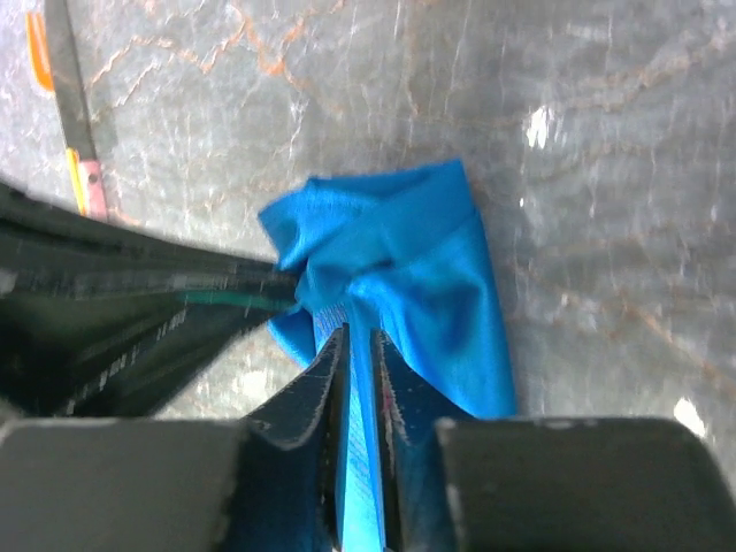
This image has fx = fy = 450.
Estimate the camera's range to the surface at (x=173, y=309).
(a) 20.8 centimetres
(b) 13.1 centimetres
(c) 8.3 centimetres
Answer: b
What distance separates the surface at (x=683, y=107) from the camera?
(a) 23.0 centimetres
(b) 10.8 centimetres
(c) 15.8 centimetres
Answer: b
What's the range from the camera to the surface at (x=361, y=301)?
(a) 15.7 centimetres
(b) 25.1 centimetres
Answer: a
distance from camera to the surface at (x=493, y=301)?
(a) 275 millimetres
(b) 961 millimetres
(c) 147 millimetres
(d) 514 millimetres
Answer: c
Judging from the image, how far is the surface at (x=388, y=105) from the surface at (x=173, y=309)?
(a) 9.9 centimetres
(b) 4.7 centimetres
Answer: a
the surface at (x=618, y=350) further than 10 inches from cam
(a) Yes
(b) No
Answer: b
